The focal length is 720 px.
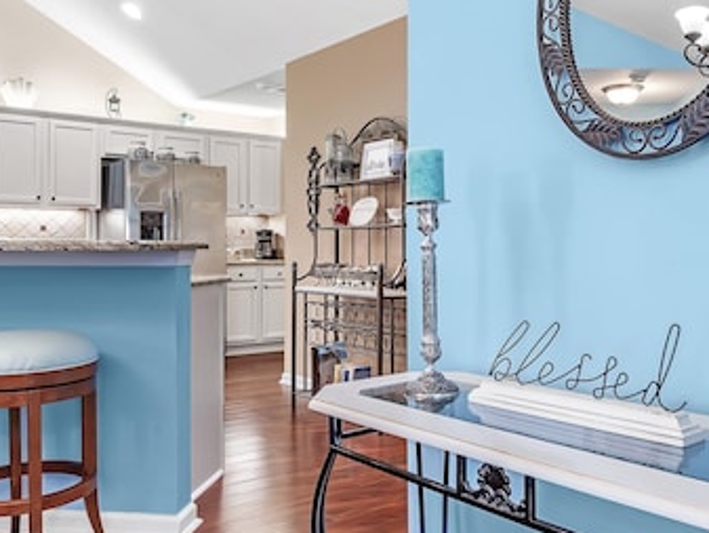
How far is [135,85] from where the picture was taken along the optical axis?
719 cm

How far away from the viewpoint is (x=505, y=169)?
1.69m

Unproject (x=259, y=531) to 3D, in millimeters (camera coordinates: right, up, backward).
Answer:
(-352, -986, -2787)

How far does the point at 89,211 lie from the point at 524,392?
6.29 meters

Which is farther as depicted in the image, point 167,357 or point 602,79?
point 167,357

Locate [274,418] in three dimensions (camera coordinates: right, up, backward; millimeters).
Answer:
(-496, -938, -4599)

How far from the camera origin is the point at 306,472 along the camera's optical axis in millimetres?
3477

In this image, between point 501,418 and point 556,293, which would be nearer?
point 501,418

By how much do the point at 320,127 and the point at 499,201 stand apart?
3.91 metres

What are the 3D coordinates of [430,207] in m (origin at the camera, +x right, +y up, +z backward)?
(0.17, 0.13, -1.61)

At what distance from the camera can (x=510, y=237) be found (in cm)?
169

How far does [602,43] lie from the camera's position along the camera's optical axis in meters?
1.43

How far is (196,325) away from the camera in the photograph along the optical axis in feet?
10.1

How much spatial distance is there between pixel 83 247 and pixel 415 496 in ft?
4.59

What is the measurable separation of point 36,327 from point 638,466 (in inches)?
94.1

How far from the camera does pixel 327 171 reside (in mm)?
5190

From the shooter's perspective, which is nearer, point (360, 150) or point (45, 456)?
point (45, 456)

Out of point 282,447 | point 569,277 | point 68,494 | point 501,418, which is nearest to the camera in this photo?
point 501,418

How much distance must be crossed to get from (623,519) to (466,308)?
1.96 ft

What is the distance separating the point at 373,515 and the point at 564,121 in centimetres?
199

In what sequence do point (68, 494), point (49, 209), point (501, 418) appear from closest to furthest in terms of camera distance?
point (501, 418), point (68, 494), point (49, 209)

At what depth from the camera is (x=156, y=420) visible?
2795 mm

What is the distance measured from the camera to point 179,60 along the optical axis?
253 inches
